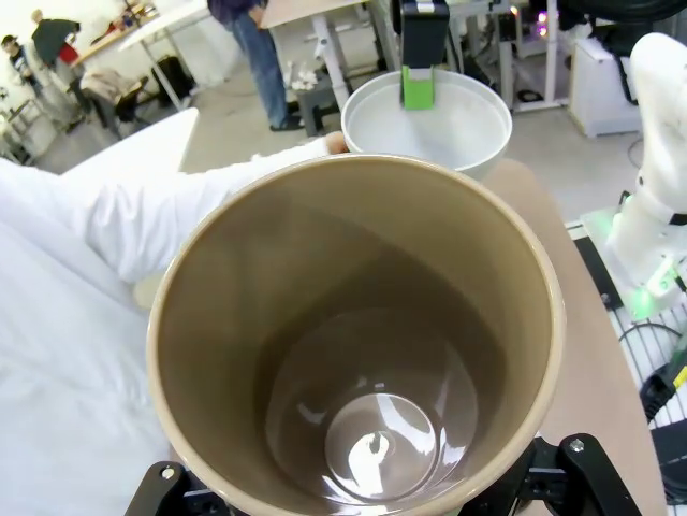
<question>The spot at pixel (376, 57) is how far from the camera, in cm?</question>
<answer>roughly 266.6 centimeters</answer>
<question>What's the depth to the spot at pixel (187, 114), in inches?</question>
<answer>roughly 39.6 inches</answer>
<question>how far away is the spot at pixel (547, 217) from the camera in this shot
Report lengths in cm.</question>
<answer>roughly 51.3 centimeters</answer>
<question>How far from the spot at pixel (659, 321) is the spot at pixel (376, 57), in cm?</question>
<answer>roughly 274.1 centimeters</answer>
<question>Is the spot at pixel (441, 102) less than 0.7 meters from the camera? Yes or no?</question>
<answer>yes</answer>
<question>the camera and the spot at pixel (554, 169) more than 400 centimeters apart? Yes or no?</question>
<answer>no</answer>
